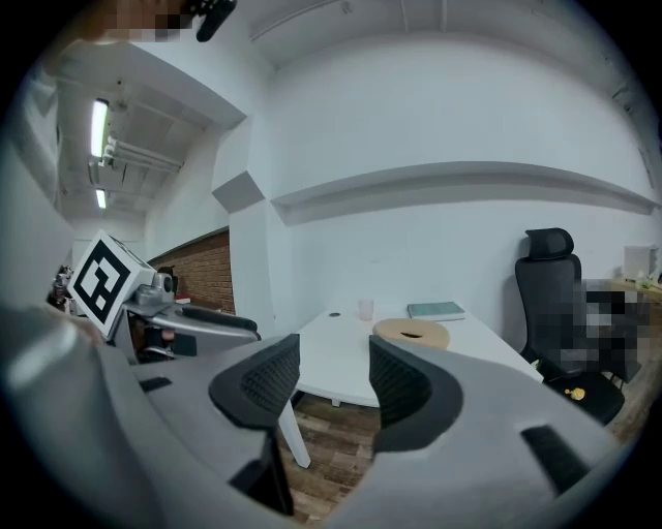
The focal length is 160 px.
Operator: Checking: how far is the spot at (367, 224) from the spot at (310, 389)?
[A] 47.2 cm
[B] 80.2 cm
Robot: B
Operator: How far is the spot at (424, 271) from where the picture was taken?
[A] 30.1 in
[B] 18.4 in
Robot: A
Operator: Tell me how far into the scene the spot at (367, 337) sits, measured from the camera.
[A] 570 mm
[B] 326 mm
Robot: A
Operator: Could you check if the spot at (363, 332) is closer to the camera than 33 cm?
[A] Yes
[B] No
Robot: B
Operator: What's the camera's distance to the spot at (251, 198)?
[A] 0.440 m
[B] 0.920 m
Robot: B
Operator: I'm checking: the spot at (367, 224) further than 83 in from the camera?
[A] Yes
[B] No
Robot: B
